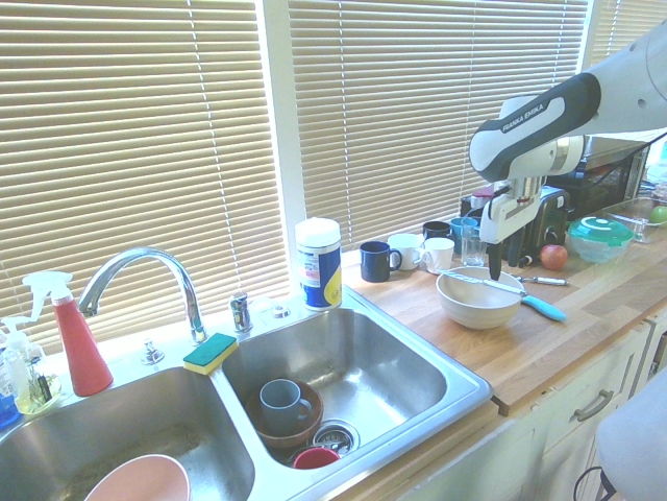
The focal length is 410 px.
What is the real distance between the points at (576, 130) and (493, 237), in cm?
27.3
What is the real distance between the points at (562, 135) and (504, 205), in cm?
22.9
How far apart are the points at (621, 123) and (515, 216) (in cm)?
33.1
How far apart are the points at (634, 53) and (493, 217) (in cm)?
34.1
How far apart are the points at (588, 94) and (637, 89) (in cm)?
4.7
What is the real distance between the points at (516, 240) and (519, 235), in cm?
1.4
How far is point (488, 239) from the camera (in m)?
0.765
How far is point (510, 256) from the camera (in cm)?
89.3
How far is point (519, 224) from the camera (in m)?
0.821
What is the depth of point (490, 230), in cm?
75.6
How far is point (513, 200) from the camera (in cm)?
77.2
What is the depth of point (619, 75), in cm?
45.6
